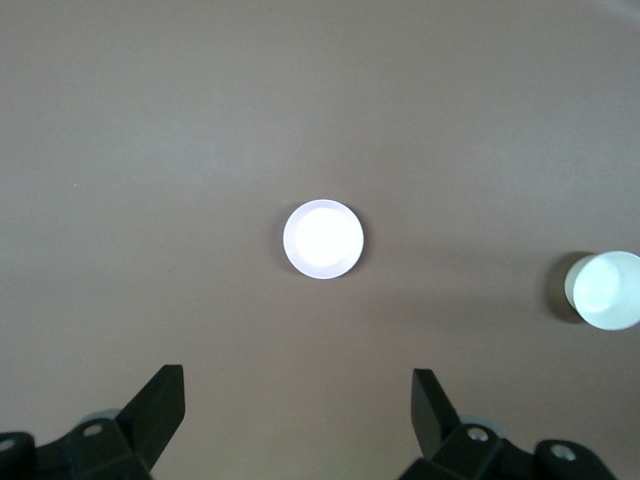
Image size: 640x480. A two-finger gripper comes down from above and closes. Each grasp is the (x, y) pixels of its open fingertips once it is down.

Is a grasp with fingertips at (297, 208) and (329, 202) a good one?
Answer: No

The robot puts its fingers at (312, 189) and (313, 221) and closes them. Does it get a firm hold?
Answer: Yes

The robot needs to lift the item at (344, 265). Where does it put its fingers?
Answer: [[272, 246], [307, 244]]

